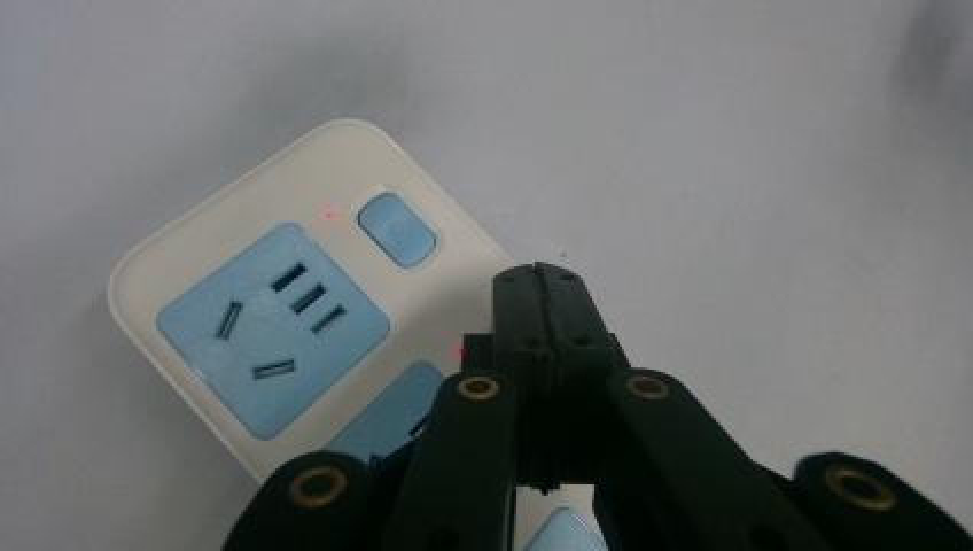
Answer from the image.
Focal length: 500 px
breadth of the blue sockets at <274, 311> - 3.4 cm.
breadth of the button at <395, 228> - 1.2 cm.
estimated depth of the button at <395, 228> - 11.5 cm.
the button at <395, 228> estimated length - 1.9 cm.
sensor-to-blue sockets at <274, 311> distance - 10.3 cm.
